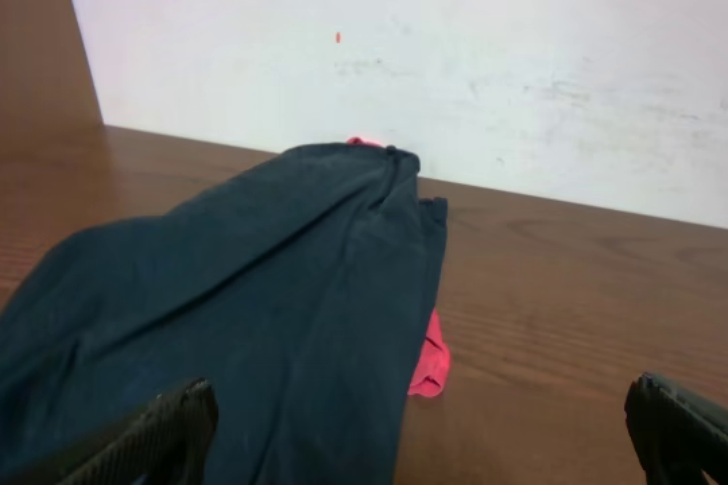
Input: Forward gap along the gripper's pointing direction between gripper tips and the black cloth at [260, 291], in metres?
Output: approx. 0.197 metres
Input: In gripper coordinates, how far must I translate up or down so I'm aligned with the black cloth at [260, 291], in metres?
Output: 0.098 metres down
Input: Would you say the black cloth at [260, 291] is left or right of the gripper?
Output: left
